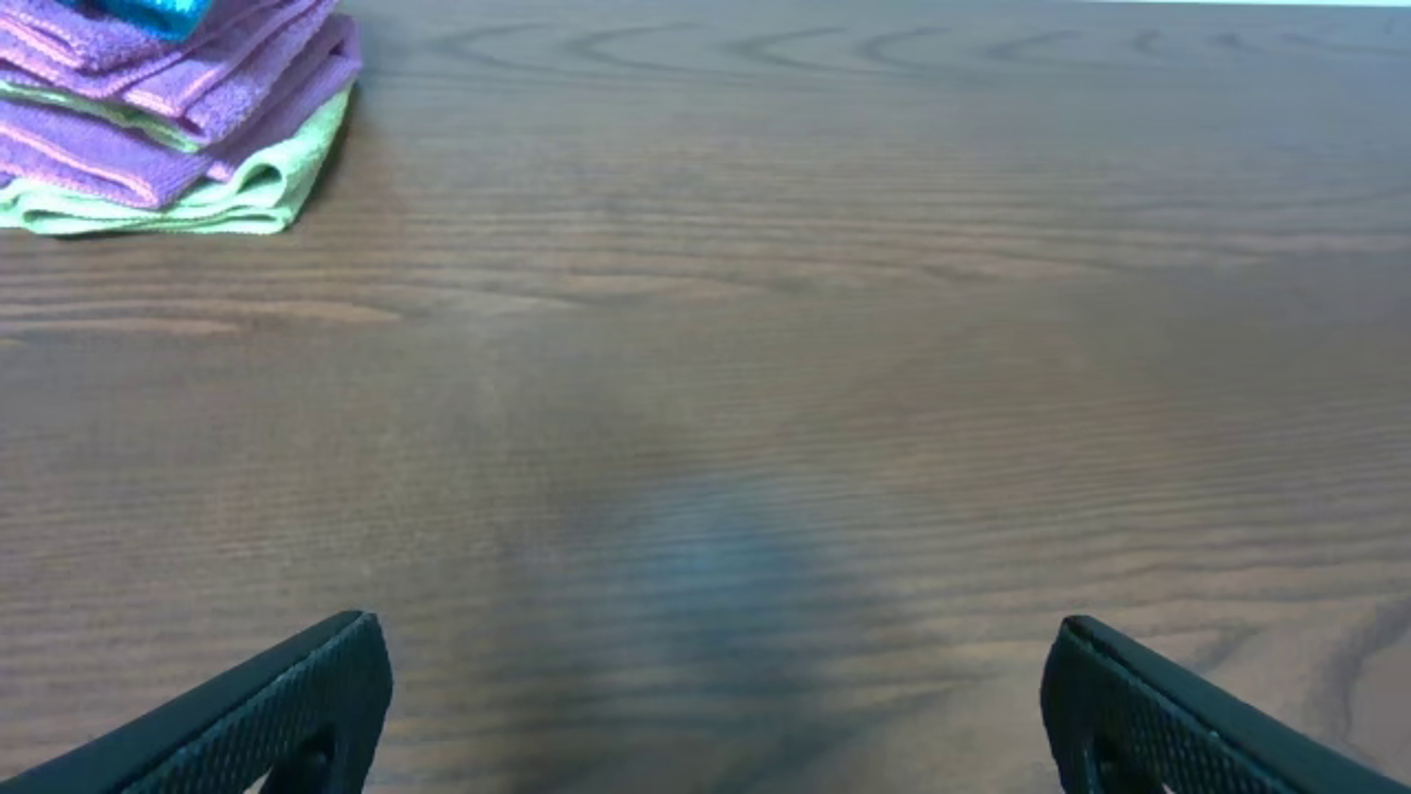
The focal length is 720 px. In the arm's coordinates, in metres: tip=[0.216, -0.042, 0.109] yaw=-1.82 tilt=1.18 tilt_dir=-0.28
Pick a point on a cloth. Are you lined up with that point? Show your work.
Cloth: at (252, 206)
Spot straight below the gripper: below the image
Error right in the image ~ -0.193 m
Error up in the image ~ 0.227 m
Image right, in the arm's axes = (cos(yaw), sin(yaw)) = (cos(-1.82), sin(-1.82)) = (-0.247, -0.969)
Image up, in the arm's axes = (-sin(yaw), cos(yaw)) = (0.969, -0.247)
Move = error right * image right + error up * image up = -0.193 * (-0.247, -0.969) + 0.227 * (0.969, -0.247) = (0.268, 0.131) m
New position = tip + move = (0.216, -0.042) + (0.268, 0.131) = (0.484, 0.089) m
Length of the move = sqrt(0.268**2 + 0.131**2) = 0.298 m
Lined up (within 0.02 m)? 0.298 >= 0.02, so no
